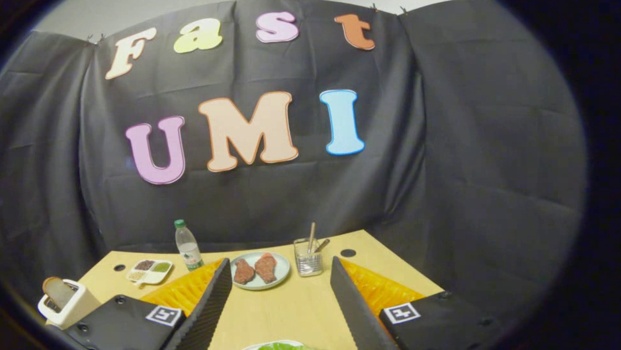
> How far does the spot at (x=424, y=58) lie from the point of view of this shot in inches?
30.2
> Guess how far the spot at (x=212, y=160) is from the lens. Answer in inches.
31.4
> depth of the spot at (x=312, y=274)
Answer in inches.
23.3
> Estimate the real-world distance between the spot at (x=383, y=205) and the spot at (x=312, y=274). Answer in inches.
21.6
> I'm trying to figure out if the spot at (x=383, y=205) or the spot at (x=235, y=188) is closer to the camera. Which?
spot at (x=235, y=188)
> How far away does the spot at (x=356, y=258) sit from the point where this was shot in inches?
27.2
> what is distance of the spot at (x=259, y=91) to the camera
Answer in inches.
31.7
